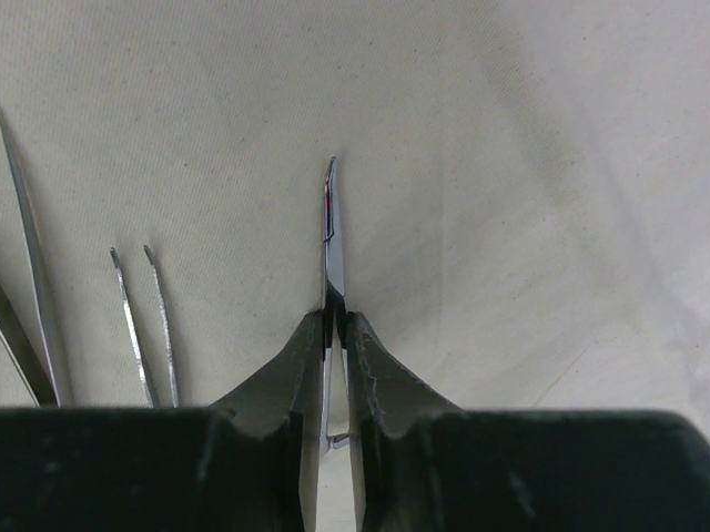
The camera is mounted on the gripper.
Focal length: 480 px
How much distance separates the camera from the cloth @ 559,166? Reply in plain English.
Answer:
From the viewpoint of this photo, the cloth @ 559,166 is 14.4 cm away.
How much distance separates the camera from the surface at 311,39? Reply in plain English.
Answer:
From the viewpoint of this photo, the surface at 311,39 is 10.9 cm away.
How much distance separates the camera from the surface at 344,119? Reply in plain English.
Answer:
From the viewpoint of this photo, the surface at 344,119 is 12.0 cm away.
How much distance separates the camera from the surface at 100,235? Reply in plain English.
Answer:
From the viewpoint of this photo, the surface at 100,235 is 11.6 cm away.
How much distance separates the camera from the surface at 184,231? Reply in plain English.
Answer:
From the viewpoint of this photo, the surface at 184,231 is 12.2 cm away.
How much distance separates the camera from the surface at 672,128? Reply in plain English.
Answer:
From the viewpoint of this photo, the surface at 672,128 is 14.9 cm away.
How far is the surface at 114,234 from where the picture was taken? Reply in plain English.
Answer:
The distance from the camera to the surface at 114,234 is 11.7 cm.
